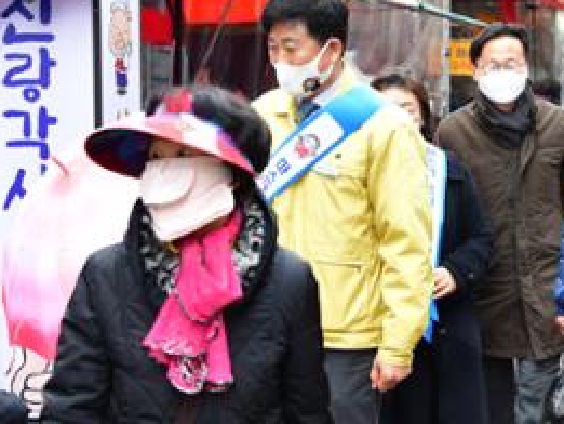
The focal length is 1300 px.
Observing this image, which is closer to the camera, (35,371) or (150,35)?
(35,371)

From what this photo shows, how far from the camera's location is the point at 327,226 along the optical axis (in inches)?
161

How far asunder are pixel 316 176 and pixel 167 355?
4.92 feet

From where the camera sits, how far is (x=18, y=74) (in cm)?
621

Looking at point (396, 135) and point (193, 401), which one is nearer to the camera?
point (193, 401)

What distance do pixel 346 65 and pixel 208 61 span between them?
619 cm

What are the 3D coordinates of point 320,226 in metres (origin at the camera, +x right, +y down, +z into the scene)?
(0.12, 0.04, 4.10)

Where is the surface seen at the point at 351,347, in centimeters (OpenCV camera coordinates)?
(22, 43, 413)

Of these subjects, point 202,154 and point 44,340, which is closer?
point 202,154

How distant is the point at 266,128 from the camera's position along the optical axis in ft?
9.69

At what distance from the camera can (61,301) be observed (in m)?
5.00

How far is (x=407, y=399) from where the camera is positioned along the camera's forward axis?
16.2 feet

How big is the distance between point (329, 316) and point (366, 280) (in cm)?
16

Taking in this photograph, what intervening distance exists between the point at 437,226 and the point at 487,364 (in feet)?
2.99

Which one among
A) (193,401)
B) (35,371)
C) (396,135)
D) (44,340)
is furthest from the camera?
(35,371)

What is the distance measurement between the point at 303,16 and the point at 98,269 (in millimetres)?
1569

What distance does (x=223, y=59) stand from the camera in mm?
10651

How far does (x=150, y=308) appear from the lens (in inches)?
109

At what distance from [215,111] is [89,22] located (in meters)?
3.35

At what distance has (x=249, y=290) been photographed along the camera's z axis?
2.78 m

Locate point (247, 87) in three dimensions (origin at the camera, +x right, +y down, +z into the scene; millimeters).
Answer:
(-292, -1048, 10897)

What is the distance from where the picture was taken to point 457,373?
4903 mm

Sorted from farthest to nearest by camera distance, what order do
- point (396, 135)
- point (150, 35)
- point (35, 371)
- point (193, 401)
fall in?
point (150, 35), point (35, 371), point (396, 135), point (193, 401)
